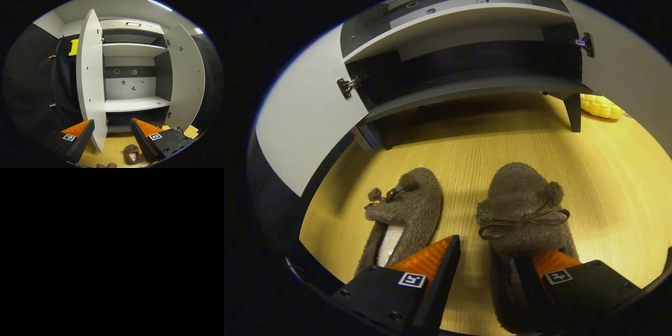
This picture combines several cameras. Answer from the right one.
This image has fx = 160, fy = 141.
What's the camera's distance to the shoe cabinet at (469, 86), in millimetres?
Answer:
Roughly 237 millimetres
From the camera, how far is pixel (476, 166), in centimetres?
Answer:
Roughly 25.6 centimetres
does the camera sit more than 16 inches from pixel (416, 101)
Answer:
No
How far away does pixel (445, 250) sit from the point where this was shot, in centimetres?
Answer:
Roughly 11.7 centimetres
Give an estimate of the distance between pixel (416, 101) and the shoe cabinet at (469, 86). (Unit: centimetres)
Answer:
Roughly 9.7 centimetres
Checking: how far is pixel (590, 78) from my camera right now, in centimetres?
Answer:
Roughly 12.3 centimetres
